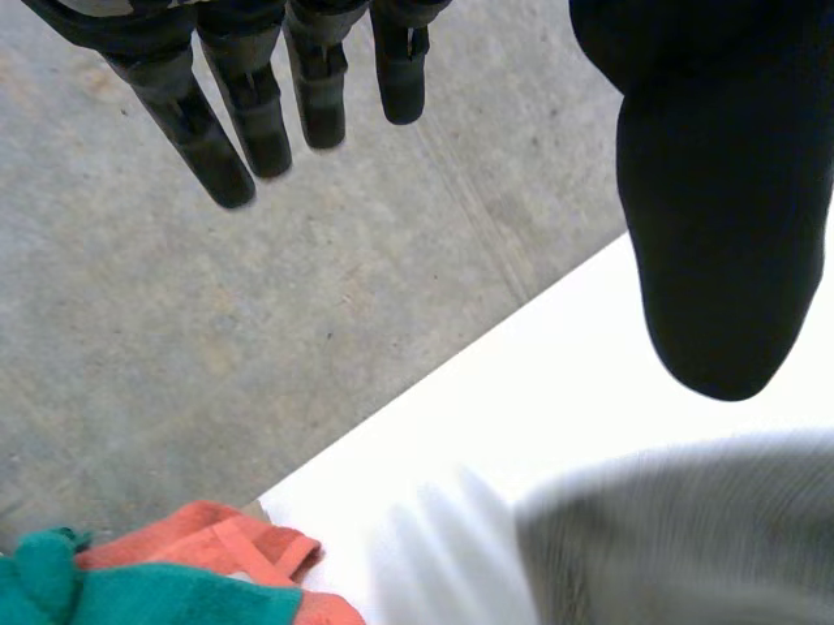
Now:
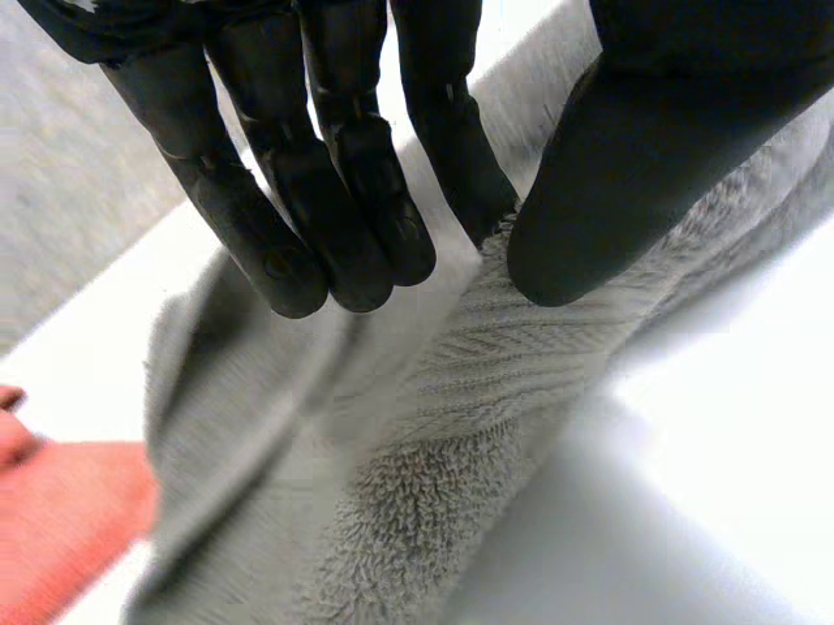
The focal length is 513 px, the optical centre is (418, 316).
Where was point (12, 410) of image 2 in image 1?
[310, 569]
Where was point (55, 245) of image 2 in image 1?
[343, 380]
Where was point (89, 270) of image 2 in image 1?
[365, 407]
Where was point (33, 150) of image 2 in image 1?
[348, 291]
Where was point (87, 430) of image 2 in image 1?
out of view
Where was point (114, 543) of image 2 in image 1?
out of view
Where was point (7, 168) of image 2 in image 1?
[324, 307]
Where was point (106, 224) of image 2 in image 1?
[389, 364]
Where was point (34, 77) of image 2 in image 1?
[365, 228]
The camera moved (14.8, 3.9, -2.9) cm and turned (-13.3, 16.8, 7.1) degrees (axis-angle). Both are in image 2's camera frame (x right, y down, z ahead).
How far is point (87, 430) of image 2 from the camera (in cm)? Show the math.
Same point in image 1: out of view, so can't triangulate
Depth by eye ~ 31.1 cm
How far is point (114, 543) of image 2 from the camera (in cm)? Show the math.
Same point in image 1: out of view, so can't triangulate
Depth by eye ~ 21.8 cm
